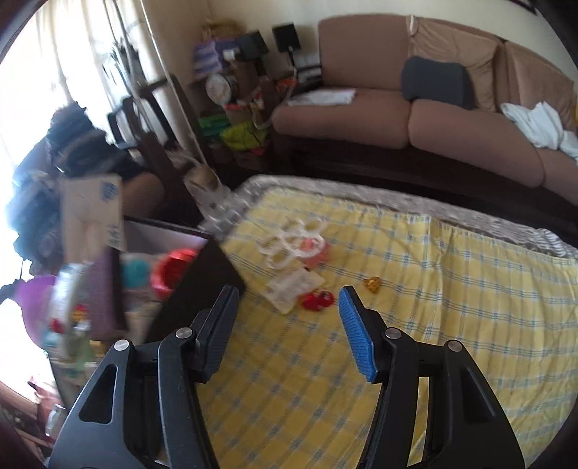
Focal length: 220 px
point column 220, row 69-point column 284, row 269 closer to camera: point column 284, row 269
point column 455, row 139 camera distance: 59.3 centimetres
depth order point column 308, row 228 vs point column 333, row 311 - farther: point column 308, row 228
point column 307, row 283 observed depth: 30.6 centimetres
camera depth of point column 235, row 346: 26.3 centimetres
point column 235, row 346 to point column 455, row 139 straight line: 90.5 centimetres
